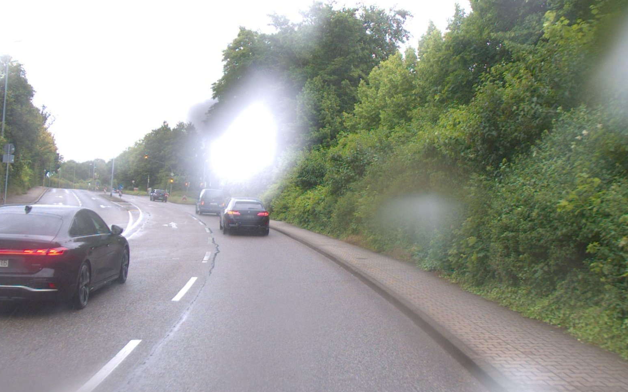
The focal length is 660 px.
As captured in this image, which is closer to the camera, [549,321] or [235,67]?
[549,321]

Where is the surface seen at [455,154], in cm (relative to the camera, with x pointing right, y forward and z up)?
(309, 1429, 88)

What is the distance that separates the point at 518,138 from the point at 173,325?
7026 millimetres

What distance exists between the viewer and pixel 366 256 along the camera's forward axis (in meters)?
17.7

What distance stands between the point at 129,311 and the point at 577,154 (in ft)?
21.9

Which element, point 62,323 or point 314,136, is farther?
point 314,136

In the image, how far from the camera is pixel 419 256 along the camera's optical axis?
52.5 feet

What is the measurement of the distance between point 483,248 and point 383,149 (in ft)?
42.7

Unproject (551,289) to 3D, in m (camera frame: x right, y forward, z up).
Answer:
(3.36, 9.18, -1.26)

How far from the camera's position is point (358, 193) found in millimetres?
24849

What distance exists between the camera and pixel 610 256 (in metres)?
7.42

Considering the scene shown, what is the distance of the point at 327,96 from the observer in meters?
50.5

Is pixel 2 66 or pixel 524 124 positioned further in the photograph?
pixel 2 66

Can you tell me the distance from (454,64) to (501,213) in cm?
1766

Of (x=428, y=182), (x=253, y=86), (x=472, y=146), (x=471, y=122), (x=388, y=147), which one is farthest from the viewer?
(x=253, y=86)

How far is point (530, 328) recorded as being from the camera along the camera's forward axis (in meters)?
7.84

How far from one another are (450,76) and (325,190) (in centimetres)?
759

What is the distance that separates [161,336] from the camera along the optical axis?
7.71m

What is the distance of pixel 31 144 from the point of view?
45.6 meters

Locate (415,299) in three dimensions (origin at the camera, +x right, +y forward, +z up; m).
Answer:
(1.55, 9.98, -1.51)

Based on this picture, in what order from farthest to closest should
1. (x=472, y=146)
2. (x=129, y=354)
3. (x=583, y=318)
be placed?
(x=472, y=146) → (x=583, y=318) → (x=129, y=354)

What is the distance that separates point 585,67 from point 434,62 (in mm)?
15251

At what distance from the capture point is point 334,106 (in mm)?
49620
